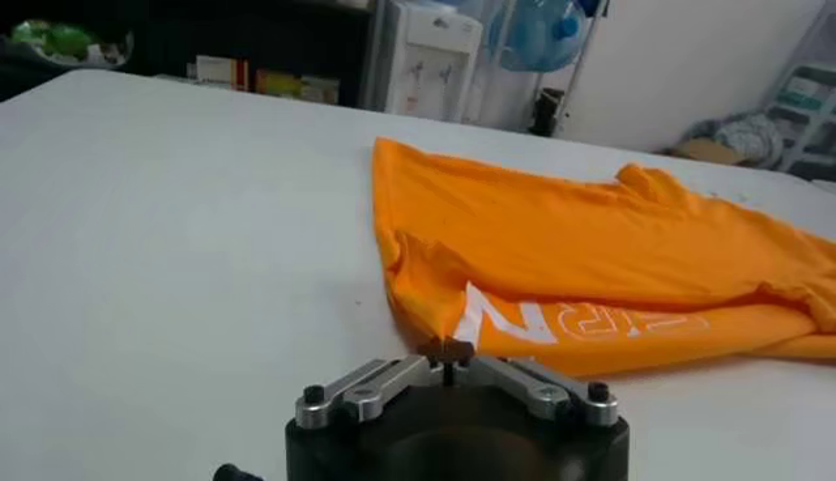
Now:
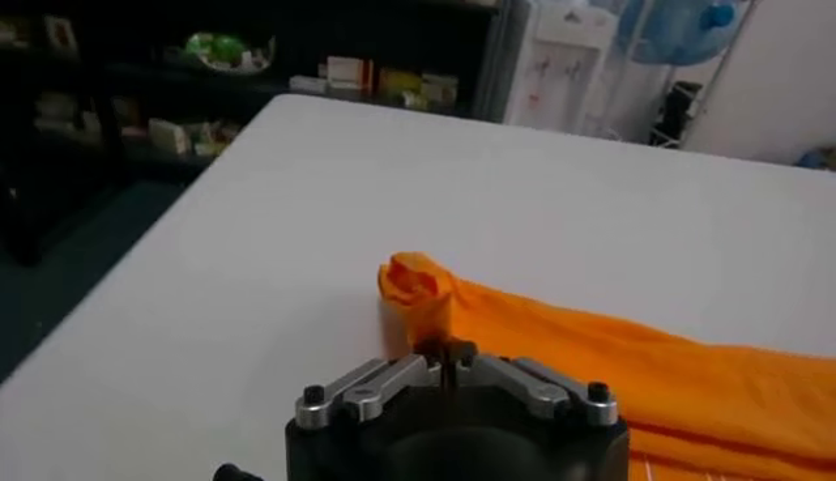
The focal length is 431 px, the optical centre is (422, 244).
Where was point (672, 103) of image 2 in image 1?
[540, 109]
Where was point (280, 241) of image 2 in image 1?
[17, 206]
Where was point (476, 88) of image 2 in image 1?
[358, 90]
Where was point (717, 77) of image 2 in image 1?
[573, 83]
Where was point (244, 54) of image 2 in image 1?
[91, 47]
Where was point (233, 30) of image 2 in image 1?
[78, 23]
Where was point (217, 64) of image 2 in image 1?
[58, 58]
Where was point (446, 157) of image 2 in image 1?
[266, 132]
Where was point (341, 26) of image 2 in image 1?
[210, 24]
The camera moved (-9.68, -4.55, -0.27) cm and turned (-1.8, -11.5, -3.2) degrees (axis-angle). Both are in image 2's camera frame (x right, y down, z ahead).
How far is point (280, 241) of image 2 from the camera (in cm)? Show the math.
In image 1: (17, 206)
Lens distortion: small
Corrected for the turn = (17, 206) rotated by (1.8, 11.5, 3.2) degrees = (157, 181)
Shift in x = 157 - 280 = -123 px
Pixels from centre = 157 - 422 = -265 px
Depth = (focal length * move right - pixels from centre * move ahead) / shift = (431 * (-9.68) - (-265) * (-0.27)) / (-123) = (-4172.08 - 71.55) / (-123) = -4243.63 / (-123) = 34.5 cm
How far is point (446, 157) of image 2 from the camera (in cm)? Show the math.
In image 1: (266, 132)
Lens distortion: small
Corrected for the turn = (266, 132) rotated by (1.8, 11.5, 3.2) degrees = (364, 117)
Shift in x = 364 - 446 = -82 px
Pixels from centre = 364 - 422 = -58 px
Depth = (focal length * move right - pixels from centre * move ahead) / shift = (431 * (-9.68) - (-58) * (-0.27)) / (-82) = (-4172.08 - 15.66) / (-82) = -4187.74 / (-82) = 51.1 cm
